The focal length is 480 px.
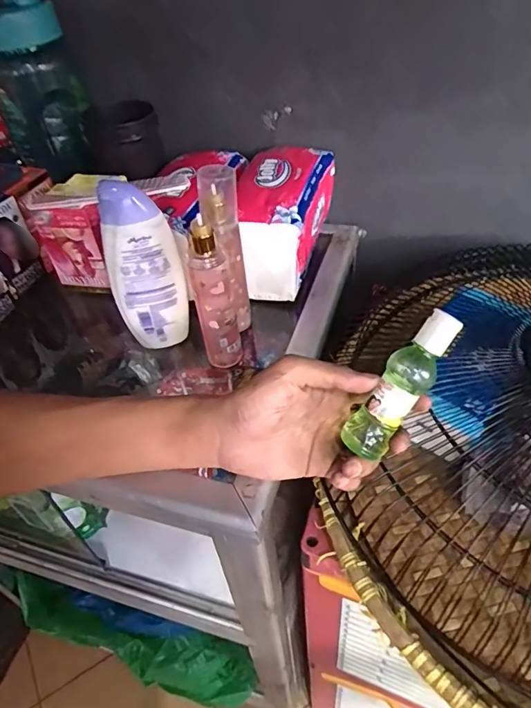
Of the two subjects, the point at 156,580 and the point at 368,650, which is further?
the point at 156,580

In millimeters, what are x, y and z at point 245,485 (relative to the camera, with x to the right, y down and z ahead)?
(-15, 103, 377)

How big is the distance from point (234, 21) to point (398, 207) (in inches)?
12.73

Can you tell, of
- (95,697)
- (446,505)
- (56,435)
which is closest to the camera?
(56,435)

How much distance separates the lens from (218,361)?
0.487 m

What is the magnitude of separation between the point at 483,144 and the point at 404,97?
0.354ft

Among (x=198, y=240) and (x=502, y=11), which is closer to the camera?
(x=198, y=240)

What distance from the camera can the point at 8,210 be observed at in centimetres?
55.5

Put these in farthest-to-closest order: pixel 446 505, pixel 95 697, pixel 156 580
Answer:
pixel 95 697 → pixel 156 580 → pixel 446 505

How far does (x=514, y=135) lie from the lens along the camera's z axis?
0.534 m

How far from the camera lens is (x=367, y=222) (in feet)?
2.161

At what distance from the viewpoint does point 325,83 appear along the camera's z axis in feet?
1.805

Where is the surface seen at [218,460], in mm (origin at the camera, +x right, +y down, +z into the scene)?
(-36, 81, 366)

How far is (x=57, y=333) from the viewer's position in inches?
25.65

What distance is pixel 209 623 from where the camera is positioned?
1.952ft

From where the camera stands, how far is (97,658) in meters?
1.062

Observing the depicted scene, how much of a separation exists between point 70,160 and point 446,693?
2.456 ft

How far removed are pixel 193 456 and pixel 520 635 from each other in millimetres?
293

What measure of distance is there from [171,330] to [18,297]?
0.801 ft

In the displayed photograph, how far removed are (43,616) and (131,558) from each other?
35.6cm

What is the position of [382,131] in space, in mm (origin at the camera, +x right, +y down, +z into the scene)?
(135, -256, 552)

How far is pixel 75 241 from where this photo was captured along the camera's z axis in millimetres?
552

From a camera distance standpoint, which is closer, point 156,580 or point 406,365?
point 406,365
